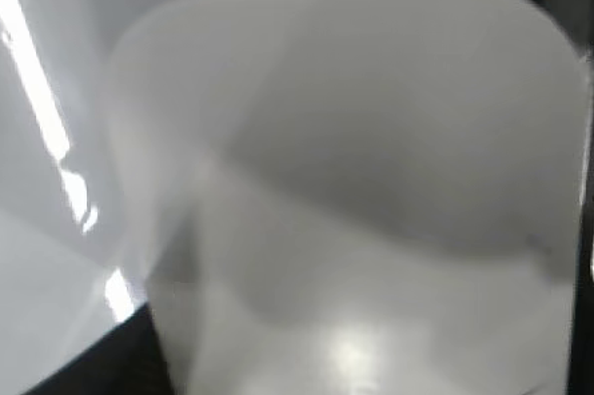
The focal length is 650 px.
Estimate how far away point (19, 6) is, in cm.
11.7
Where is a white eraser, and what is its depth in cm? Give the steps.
Pixel: (369, 159)
Opposite edges: (143, 254), (574, 254)
Size in the image = 574 - 143 = 431 px
Real size: about 6.2 cm
Depth = focal length * real size / size in the image = 650 * 6.2 / 431 = 9.4 cm
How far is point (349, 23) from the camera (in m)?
0.082
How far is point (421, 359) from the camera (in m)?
0.100
